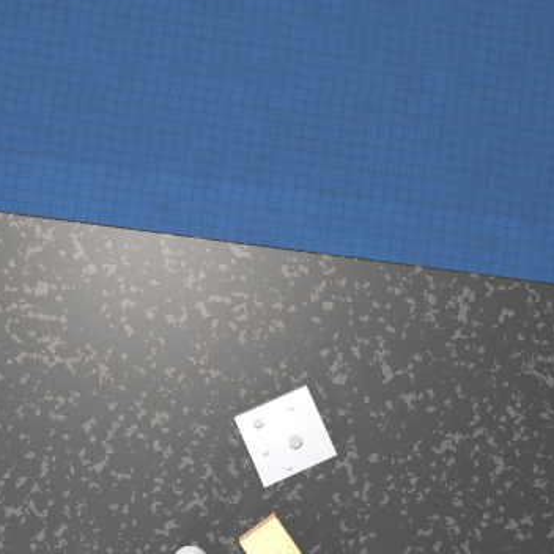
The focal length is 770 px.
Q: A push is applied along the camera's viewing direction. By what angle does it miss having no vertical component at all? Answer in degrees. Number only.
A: 85
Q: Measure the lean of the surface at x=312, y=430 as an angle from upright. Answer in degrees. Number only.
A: 90
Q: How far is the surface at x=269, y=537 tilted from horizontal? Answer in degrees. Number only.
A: 0
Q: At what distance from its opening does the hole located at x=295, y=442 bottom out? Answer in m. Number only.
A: 0.007
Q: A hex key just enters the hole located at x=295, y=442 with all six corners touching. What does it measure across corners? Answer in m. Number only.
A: 0.013
